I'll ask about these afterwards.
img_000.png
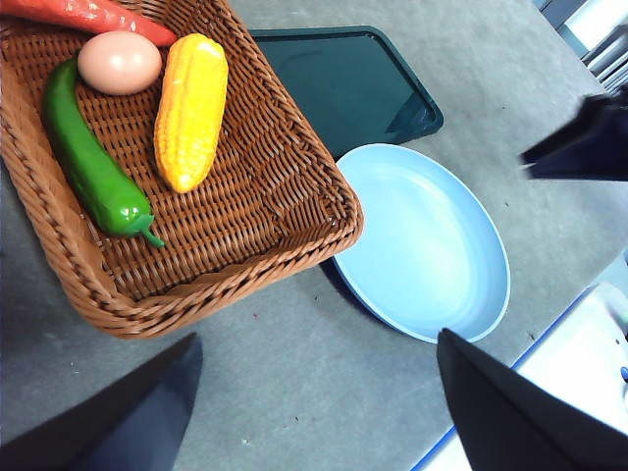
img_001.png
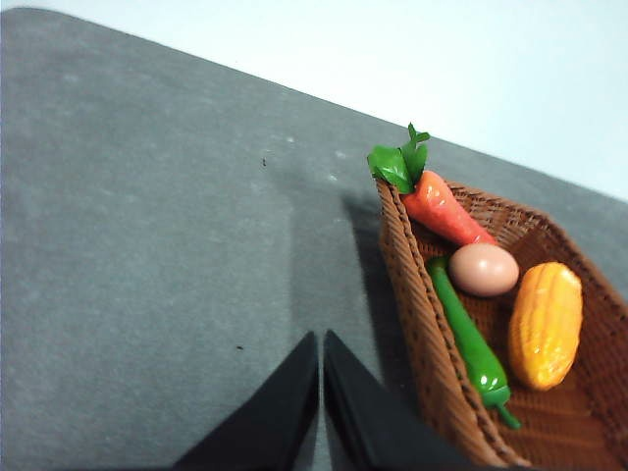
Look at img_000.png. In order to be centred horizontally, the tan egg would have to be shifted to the right.
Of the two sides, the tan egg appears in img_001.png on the right.
